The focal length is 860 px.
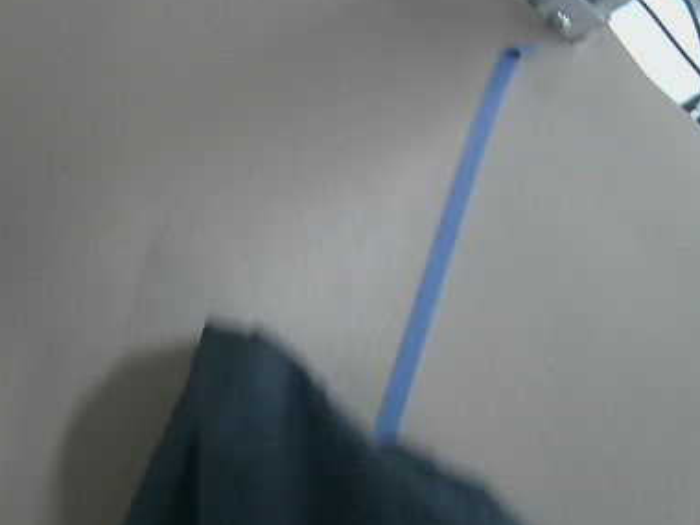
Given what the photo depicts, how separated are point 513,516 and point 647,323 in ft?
0.439

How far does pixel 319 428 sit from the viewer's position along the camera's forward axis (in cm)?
27.7

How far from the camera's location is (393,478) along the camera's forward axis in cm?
29.6

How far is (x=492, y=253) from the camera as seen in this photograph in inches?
14.49

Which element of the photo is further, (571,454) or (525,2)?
(525,2)

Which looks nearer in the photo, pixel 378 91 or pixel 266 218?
pixel 266 218

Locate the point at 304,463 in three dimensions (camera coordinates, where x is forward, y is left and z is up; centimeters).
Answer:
(27.2, 1.4, -6.4)

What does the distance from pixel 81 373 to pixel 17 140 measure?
0.247 ft

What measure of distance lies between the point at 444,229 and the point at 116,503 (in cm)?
17.3

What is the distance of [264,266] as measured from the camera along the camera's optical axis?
0.301 m

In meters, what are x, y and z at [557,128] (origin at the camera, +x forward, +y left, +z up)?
(0.414, -0.098, 0.064)

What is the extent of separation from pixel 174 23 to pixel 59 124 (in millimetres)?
62

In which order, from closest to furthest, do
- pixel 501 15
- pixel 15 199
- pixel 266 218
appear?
1. pixel 15 199
2. pixel 266 218
3. pixel 501 15

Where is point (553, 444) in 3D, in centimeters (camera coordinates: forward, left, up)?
(35.9, -8.4, -7.6)

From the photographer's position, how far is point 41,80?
0.273 metres

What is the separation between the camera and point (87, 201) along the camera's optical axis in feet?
0.888

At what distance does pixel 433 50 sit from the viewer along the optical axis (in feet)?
1.244

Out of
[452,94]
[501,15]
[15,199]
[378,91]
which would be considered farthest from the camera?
[501,15]

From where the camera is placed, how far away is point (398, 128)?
1.168 ft

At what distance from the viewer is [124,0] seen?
29.8 centimetres

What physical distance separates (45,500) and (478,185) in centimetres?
22.1

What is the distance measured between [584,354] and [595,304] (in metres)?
0.027

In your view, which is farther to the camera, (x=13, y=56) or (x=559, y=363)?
(x=559, y=363)
